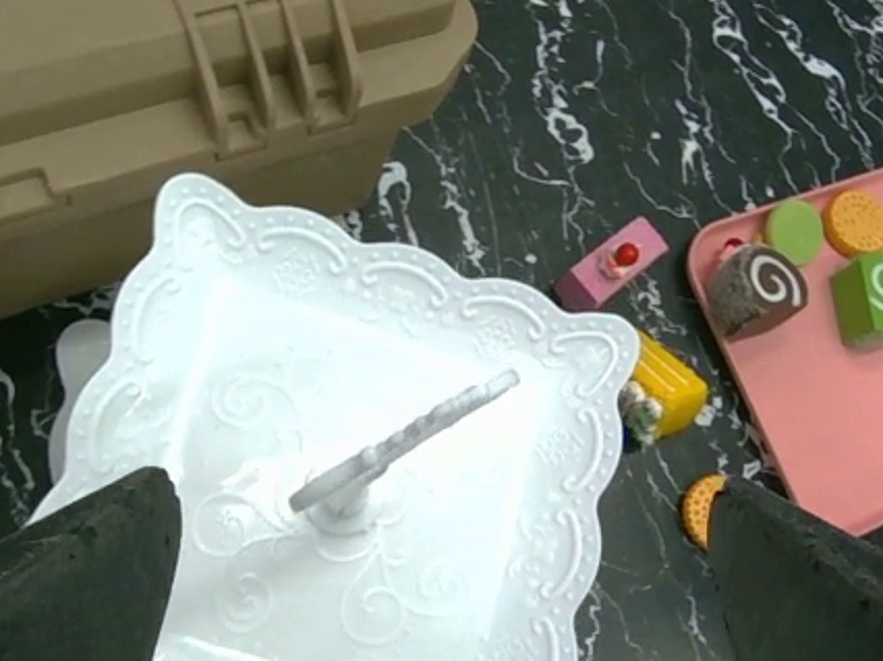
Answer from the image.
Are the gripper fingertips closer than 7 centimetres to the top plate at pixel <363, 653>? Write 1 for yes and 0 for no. 0
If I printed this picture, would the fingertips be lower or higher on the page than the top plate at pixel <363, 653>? higher
